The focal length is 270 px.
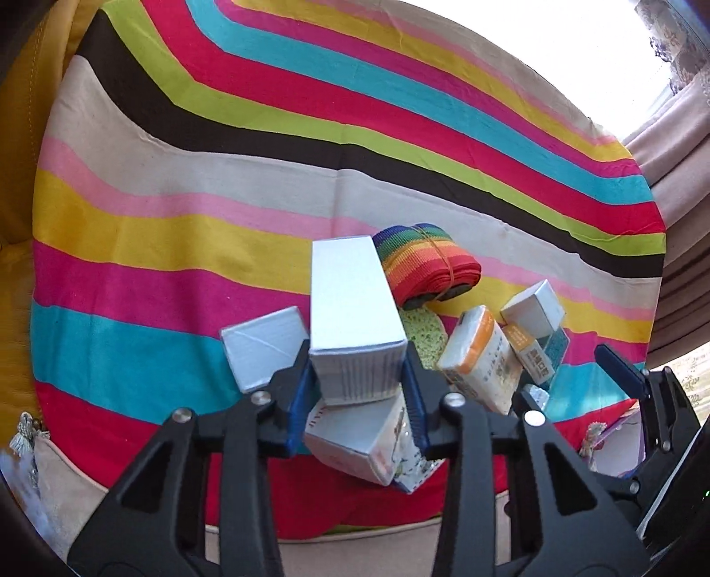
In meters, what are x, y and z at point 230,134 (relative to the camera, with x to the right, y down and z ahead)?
(-0.129, -0.144, 0.223)

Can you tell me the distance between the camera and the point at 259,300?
0.169 metres

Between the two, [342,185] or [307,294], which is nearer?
[307,294]

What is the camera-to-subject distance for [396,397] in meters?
0.115

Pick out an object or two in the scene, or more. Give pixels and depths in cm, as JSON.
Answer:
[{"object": "striped cloth", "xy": [177, 221], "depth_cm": 17.1}, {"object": "tall white box", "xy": [350, 320], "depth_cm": 10.5}]

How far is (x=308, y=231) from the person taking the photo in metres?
0.204

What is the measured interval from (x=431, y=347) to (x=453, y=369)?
0.090ft

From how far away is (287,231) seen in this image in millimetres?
199

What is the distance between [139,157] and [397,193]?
0.816 ft

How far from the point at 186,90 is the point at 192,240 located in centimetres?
17.9

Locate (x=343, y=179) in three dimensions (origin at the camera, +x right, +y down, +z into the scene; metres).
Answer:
(-0.014, -0.090, 0.235)

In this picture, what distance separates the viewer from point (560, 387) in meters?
0.208

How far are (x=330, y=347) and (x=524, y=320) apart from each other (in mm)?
191

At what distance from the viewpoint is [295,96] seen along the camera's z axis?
0.260 m

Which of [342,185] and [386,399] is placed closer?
[386,399]

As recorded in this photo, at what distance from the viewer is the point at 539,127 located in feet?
1.225

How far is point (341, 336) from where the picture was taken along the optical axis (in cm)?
9.8

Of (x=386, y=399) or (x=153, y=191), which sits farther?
(x=153, y=191)
